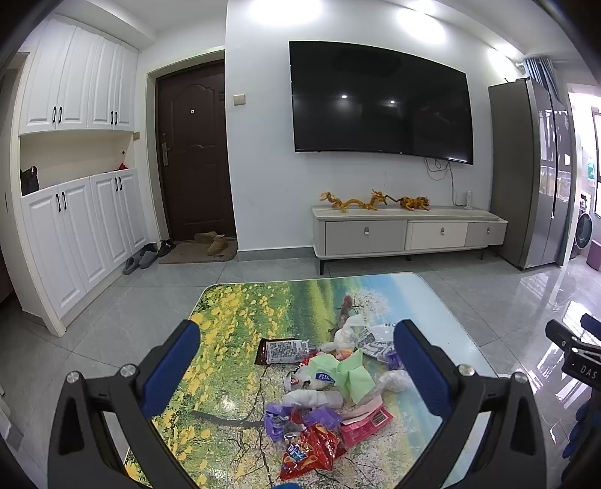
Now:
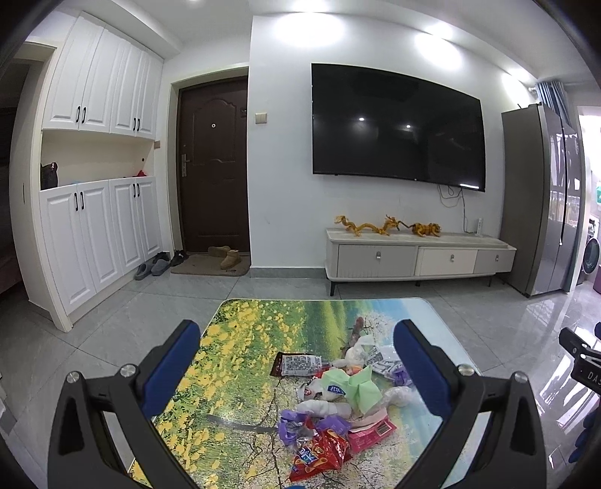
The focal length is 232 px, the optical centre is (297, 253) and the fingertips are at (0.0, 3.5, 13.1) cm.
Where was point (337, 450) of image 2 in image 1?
[327, 448]
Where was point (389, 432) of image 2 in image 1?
[385, 422]
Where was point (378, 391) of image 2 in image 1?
[370, 379]
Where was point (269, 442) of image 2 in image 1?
[257, 438]
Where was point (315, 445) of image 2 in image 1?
[304, 442]
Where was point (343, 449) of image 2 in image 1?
[333, 447]
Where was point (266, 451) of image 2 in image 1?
[254, 447]
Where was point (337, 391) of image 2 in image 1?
[325, 379]
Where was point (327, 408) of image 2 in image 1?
[316, 398]
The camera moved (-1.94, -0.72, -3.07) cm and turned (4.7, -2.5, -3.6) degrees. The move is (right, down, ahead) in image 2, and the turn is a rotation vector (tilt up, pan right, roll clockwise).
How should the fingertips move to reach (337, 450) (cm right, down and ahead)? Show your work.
Match in image 1: (327, 448)
Lens distortion: too large to triangulate
Depth ~ 18.3 cm
Right of the camera ~ 4.4 cm
Down from the camera ~ 21.7 cm
From the fingertips = (right, down, depth) - fingertips = (4.4, 21.7, 18.3) - (0.0, 3.5, 13.1) = (4.4, 18.2, 5.2) cm
If I closed now, would that point be between the fingertips? no
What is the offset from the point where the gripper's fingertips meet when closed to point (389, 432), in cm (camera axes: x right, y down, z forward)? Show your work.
Match in image 1: (385, 422)
Lens distortion: too large to triangulate
Depth ~ 22.9 cm
Right of the camera ~ 12.7 cm
Down from the camera ~ 24.7 cm
From the fingertips = (right, down, depth) - fingertips = (12.7, 24.7, 22.9) - (0.0, 3.5, 13.1) = (12.7, 21.2, 9.8) cm
If I closed now, would that point be between the fingertips? no
